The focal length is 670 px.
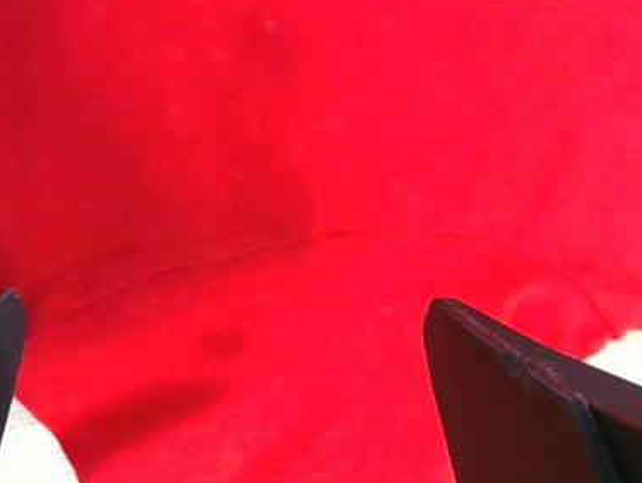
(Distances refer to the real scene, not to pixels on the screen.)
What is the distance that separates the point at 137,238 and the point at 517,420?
0.312 ft

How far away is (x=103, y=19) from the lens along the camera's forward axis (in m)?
0.139

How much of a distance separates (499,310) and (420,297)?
0.028m

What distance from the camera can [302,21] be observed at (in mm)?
158

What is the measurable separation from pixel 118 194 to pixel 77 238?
0.047 feet

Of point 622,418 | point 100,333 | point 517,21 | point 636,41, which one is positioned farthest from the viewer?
point 636,41

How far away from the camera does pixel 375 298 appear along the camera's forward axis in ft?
0.644

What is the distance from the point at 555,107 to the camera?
20.0cm

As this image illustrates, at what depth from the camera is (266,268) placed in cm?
17.8

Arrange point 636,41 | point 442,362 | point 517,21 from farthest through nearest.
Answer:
point 636,41
point 517,21
point 442,362

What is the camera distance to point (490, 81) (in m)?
0.187

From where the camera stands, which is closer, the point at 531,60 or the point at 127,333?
the point at 127,333

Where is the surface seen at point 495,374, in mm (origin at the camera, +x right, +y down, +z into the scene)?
(29, 22, 116)

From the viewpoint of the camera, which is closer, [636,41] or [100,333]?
[100,333]

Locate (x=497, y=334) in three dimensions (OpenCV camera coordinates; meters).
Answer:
(0.030, 0.016, 0.122)

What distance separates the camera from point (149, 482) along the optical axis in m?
0.185

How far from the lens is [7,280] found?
0.489ft

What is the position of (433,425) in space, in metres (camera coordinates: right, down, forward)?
(0.035, 0.057, 0.215)

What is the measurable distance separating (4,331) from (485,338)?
9.3 cm

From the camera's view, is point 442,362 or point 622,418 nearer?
point 622,418

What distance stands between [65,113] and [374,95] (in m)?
0.077

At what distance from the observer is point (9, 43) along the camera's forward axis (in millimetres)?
132
